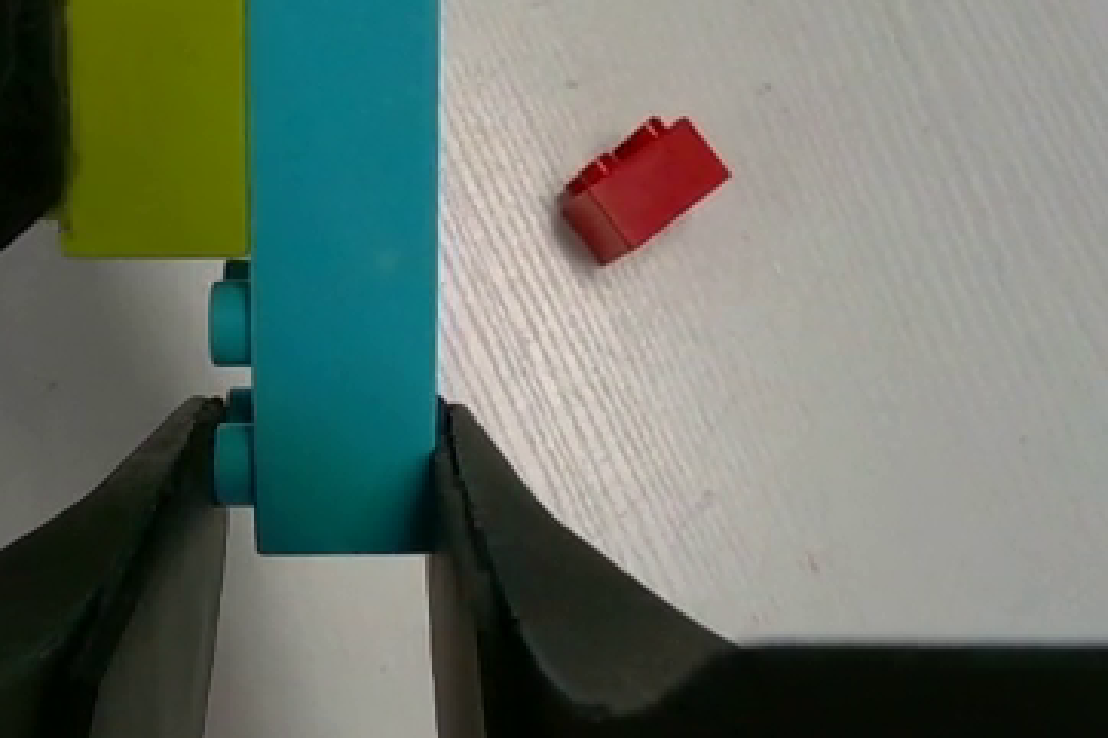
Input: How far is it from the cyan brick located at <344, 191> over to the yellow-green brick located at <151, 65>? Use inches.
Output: 0.9
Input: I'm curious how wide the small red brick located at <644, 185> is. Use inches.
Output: 0.9
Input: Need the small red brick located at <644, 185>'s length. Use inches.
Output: 1.6
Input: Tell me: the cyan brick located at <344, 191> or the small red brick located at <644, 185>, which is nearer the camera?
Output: cyan brick
